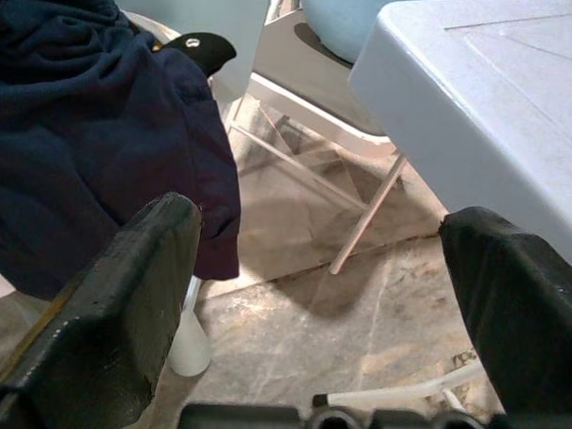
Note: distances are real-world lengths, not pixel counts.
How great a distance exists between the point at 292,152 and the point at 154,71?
34.31 inches

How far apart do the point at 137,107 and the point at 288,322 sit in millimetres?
684

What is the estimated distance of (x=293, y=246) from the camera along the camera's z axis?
0.97 metres

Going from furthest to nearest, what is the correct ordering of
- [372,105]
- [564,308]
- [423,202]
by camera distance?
[423,202], [372,105], [564,308]

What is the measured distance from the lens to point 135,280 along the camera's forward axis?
0.06m

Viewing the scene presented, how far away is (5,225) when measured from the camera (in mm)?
242

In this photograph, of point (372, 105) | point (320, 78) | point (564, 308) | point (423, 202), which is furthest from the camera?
point (423, 202)

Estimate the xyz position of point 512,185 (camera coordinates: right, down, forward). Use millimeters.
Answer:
(96, -12, 161)

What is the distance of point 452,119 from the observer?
7.07 inches

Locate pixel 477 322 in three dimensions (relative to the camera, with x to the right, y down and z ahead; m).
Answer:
(0.042, 0.024, 0.084)

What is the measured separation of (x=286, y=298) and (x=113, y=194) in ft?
2.21

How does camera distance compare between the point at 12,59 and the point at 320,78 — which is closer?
the point at 12,59

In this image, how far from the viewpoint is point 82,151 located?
249mm

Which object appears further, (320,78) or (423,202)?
(423,202)

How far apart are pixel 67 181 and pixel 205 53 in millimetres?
182

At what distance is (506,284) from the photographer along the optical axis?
73mm

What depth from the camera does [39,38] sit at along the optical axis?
0.23 m

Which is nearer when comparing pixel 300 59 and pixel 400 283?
pixel 300 59

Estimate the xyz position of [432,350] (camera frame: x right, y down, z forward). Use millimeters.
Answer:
(332, 309, 869)

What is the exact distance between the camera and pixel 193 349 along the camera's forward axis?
70.3 centimetres

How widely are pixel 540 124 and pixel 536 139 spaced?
0.01 m

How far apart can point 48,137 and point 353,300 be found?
2.578 ft

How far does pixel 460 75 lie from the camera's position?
183mm
